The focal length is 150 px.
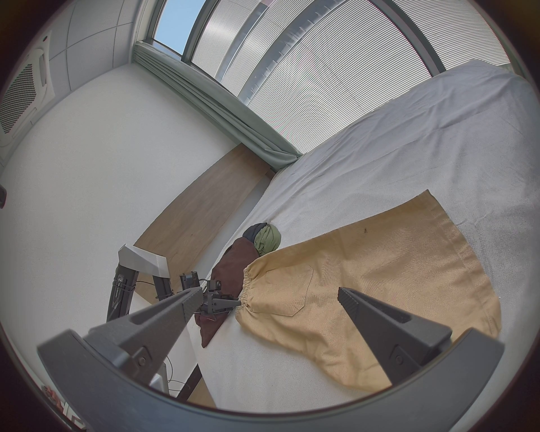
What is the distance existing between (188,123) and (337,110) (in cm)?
128.6

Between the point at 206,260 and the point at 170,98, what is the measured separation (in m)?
1.62

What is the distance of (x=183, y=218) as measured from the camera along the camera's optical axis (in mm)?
901

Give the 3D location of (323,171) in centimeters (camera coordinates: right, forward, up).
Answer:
(24.2, 61.2, 20.1)

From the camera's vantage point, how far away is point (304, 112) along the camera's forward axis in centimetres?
98.8

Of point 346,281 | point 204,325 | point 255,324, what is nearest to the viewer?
point 346,281

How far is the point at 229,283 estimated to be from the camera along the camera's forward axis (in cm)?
47.2

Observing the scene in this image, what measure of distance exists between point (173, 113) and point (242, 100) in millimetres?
676

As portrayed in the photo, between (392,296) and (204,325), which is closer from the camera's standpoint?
(392,296)

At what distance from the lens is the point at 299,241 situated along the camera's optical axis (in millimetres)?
412

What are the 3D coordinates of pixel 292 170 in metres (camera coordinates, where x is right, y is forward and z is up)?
(0.177, 1.057, 0.346)

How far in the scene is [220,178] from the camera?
3.716 ft

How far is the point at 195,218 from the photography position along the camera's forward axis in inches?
37.08

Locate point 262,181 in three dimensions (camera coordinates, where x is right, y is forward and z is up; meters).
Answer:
(-0.064, 1.344, 0.325)

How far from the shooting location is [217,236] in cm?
99.8

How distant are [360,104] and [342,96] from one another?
0.14 metres

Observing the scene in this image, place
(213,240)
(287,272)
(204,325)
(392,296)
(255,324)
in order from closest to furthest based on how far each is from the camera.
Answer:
1. (392,296)
2. (255,324)
3. (287,272)
4. (204,325)
5. (213,240)

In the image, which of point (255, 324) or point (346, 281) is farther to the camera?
point (255, 324)

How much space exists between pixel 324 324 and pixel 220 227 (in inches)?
37.62

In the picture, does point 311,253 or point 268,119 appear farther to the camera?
point 268,119

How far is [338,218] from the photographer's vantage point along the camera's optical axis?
0.35 m

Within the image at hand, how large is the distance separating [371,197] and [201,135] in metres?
1.41

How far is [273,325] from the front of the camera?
0.24 m
